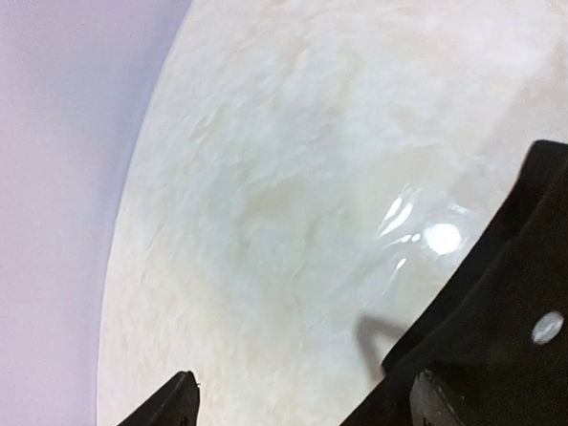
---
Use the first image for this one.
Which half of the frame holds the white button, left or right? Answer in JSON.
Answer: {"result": "right"}
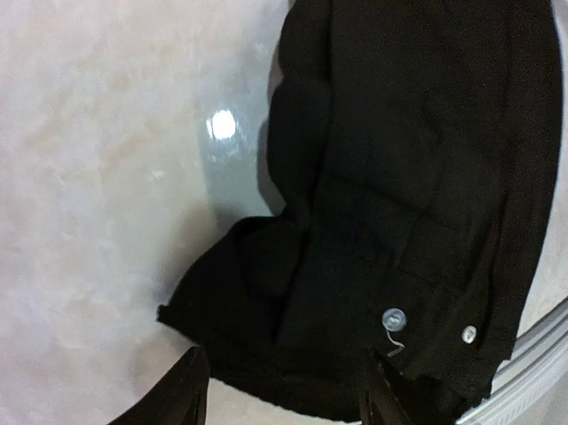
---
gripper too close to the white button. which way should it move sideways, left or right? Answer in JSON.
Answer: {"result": "left"}
